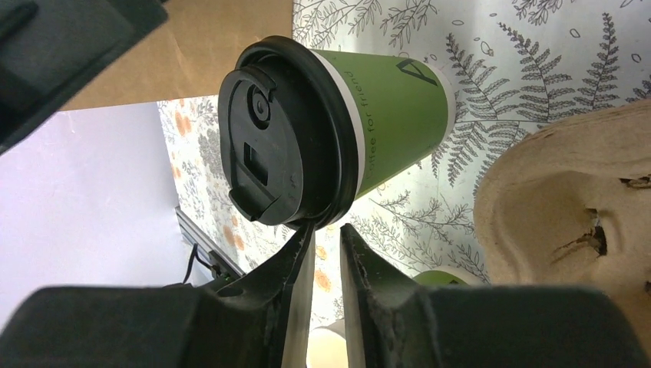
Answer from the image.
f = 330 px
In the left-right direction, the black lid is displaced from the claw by 1.5 centimeters to the left.
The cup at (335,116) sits 5.2 centimeters from the gripper's fingertips.
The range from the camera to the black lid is 12.4 centimeters.
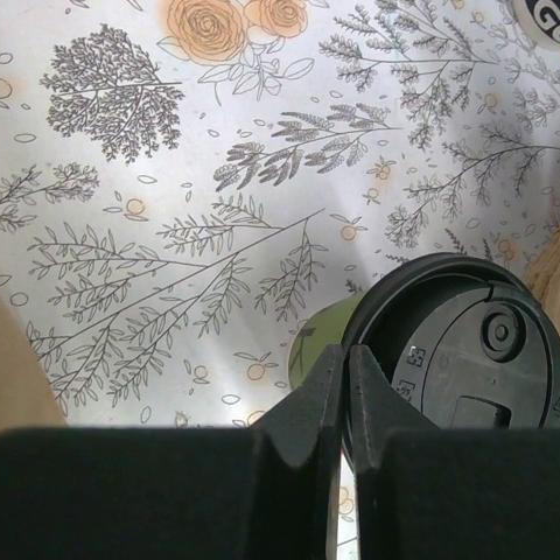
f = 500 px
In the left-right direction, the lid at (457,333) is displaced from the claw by 3.3 centimeters to the right.
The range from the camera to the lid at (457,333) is 15.2 centimeters.
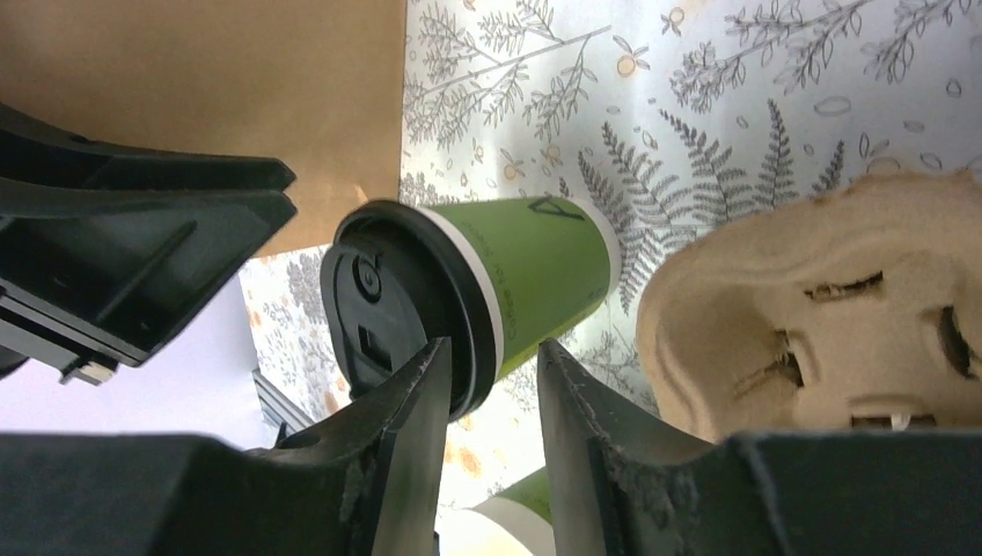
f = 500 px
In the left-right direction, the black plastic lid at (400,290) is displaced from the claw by 3.0 centimeters to the left.
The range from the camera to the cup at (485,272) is 17.1 centimeters.
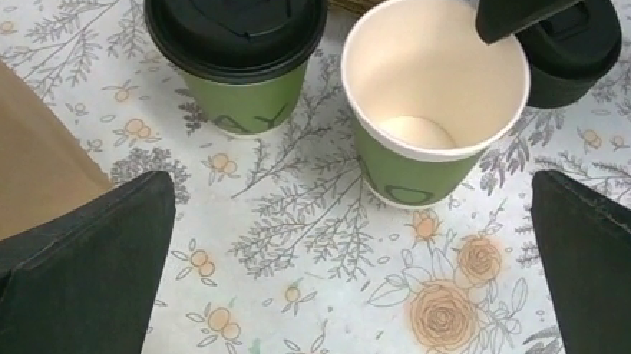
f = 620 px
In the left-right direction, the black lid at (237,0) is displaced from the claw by 5.9 centimeters to the left.
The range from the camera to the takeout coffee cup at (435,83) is 35.1 centimeters.
